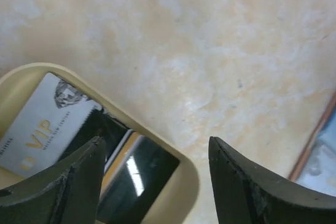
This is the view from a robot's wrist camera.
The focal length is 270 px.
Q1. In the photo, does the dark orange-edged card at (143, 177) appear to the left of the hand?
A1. yes

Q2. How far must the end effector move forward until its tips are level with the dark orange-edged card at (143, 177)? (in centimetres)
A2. 3.2 cm

